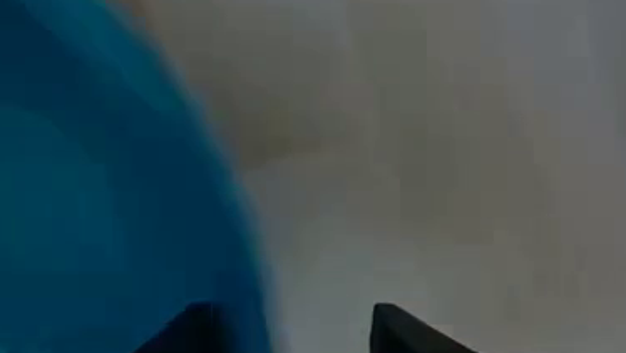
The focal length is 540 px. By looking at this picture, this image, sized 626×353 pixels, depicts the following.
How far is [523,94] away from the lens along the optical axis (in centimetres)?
12.8

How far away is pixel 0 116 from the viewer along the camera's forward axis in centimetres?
12.8

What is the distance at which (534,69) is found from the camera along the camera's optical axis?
127 mm

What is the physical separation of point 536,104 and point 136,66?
3.67 inches

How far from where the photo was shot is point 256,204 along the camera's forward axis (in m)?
0.140

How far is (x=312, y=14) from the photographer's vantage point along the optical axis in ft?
0.419

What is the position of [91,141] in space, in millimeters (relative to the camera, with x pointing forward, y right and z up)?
(132, -56, 9)

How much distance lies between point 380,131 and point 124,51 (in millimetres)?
65

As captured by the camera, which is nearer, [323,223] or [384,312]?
[384,312]

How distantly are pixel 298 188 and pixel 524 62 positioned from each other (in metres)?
0.057

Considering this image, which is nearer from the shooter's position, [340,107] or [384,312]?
[384,312]

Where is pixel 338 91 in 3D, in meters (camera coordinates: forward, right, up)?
(0.132, 0.006, 0.020)

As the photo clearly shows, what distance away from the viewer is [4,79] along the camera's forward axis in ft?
0.416

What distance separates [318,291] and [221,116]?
53mm

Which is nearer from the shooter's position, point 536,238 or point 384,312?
point 384,312

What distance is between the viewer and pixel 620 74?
12.6 cm

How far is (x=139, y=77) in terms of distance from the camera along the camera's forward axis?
0.436ft

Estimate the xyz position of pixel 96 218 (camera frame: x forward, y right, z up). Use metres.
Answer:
(0.134, -0.056, -0.011)

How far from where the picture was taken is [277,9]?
0.420 ft

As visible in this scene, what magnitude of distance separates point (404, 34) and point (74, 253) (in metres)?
0.097
